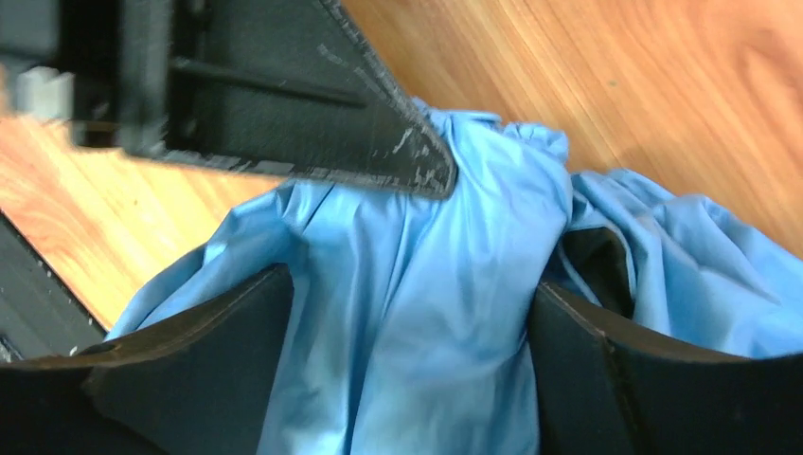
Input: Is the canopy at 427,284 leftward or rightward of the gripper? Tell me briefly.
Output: My answer: right.
